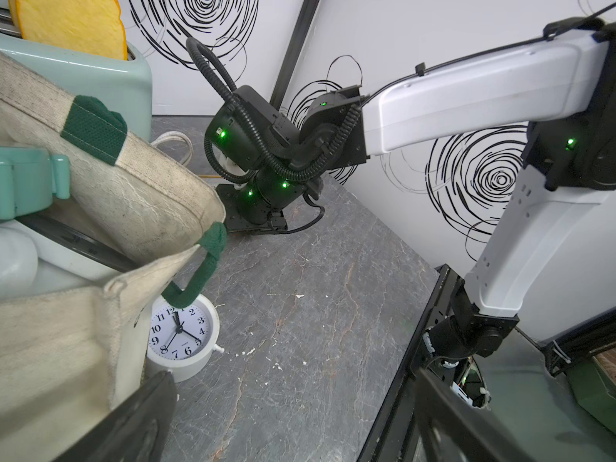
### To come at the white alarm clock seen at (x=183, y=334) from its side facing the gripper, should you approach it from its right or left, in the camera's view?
right

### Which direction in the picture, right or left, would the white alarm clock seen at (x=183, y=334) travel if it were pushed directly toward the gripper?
right

